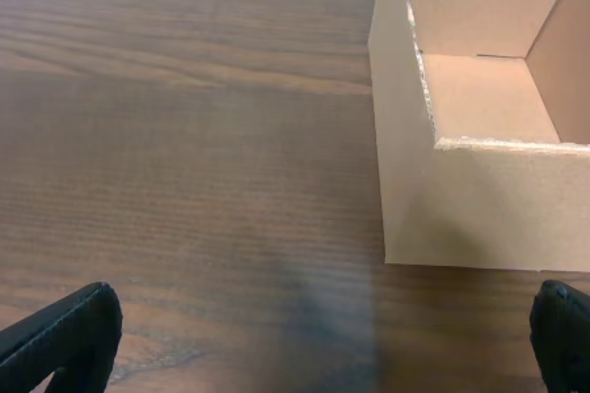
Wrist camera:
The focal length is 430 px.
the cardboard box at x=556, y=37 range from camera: 310 mm
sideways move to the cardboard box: Right: 171 mm
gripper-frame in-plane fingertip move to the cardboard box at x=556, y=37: Right: 171 mm, up: 25 mm
